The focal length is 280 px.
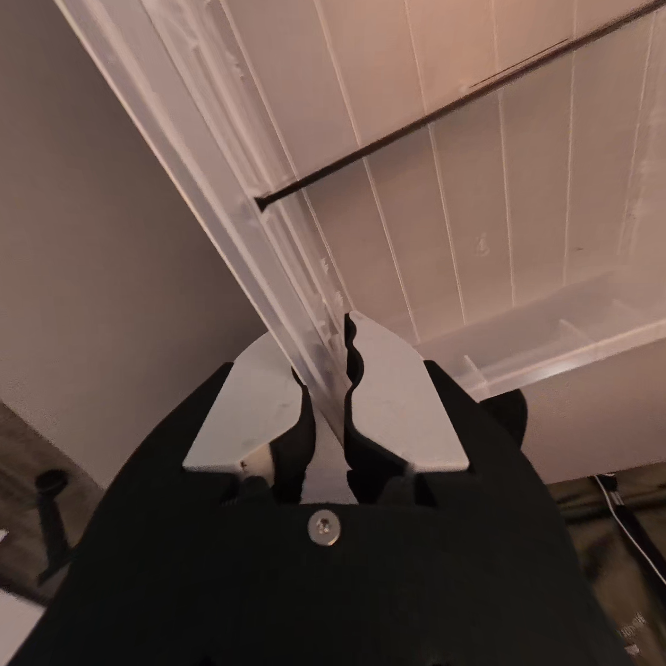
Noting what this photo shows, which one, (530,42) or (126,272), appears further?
(126,272)

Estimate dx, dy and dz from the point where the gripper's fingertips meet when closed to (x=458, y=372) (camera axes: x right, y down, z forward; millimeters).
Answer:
(86, 36, 46)

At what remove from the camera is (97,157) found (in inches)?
5.18

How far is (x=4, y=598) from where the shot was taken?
1.668 metres

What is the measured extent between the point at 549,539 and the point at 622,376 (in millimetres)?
283

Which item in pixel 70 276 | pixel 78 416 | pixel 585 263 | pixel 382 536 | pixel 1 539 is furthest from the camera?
pixel 1 539

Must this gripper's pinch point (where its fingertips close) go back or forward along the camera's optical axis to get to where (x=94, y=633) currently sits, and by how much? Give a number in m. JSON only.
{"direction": "back", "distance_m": 0.105}

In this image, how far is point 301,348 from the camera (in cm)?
9.0

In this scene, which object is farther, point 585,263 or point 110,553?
point 585,263

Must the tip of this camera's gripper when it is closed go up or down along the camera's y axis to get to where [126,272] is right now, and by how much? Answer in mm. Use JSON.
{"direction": "up", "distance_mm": 26}

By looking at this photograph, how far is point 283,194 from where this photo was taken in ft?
0.385

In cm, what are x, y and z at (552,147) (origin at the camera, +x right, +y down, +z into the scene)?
(11.5, -9.8, 14.7)

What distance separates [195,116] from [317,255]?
0.095 m

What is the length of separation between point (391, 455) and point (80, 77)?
0.188m

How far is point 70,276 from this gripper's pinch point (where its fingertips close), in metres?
0.150

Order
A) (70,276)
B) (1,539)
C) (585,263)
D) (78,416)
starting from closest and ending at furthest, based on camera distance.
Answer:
(70,276)
(585,263)
(78,416)
(1,539)

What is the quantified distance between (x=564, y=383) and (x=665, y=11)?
0.737 feet

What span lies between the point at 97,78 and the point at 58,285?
0.352 feet

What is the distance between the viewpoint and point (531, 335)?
0.619ft

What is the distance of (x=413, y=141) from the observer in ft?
0.459

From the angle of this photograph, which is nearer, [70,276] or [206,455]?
[206,455]

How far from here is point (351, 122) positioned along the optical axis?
0.438 feet

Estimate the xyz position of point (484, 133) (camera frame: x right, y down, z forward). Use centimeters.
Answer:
(7.7, -10.1, 14.1)

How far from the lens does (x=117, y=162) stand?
133mm

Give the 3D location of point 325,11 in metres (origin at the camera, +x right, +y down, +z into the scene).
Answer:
(-0.003, -0.131, 0.114)

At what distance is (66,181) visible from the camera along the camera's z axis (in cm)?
13.5

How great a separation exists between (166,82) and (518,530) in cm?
12.1
